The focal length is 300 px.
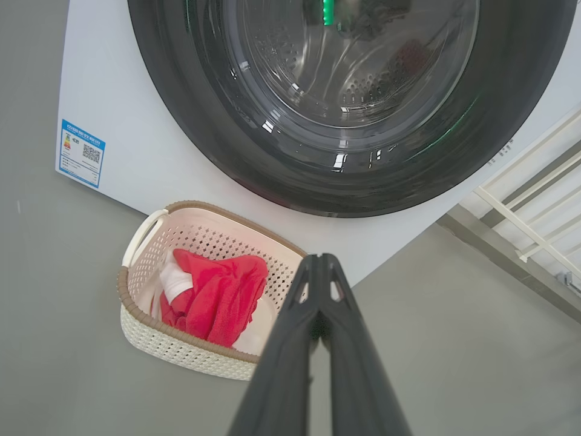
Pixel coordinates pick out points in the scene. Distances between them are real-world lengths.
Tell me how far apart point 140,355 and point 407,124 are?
53.0 cm

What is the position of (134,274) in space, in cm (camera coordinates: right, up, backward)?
(-21.1, -7.7, -42.0)

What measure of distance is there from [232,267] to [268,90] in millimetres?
275

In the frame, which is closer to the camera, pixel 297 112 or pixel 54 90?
pixel 297 112

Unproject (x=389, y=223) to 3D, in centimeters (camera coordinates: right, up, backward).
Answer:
(18.3, -1.0, -51.9)

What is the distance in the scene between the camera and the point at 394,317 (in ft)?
2.669

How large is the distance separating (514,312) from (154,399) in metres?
1.575

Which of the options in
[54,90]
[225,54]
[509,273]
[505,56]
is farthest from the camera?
[509,273]

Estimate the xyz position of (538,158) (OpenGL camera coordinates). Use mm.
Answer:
(1305, 318, -1372)

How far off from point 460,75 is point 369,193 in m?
0.194

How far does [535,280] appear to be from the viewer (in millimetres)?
1581

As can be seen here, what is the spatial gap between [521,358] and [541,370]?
15.0 centimetres

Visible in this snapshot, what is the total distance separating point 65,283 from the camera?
0.479 metres

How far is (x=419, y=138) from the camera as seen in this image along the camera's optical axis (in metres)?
0.397

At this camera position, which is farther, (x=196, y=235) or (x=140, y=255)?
(x=196, y=235)

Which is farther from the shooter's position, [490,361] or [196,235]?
[490,361]

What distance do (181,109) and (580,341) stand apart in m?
2.445

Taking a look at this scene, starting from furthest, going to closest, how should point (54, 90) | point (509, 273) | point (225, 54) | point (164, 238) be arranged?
point (509, 273), point (54, 90), point (164, 238), point (225, 54)

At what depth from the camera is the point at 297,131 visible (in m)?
0.460

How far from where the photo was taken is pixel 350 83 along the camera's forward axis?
41.9 centimetres

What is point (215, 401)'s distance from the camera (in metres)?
0.462

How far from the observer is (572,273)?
5.383 ft

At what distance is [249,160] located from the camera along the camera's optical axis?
440mm
